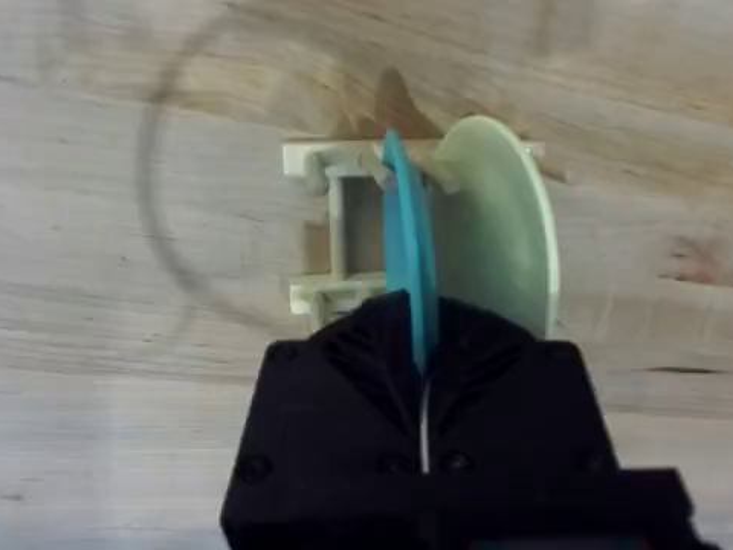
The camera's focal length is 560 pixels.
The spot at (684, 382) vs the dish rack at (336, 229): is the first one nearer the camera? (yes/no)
No.
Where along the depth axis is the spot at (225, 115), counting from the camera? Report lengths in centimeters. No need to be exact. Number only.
26
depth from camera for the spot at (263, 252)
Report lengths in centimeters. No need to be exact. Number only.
28
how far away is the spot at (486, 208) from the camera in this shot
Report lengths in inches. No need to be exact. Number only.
9
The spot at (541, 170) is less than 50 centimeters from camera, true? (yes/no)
Yes.
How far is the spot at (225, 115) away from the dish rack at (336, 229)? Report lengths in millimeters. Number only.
72
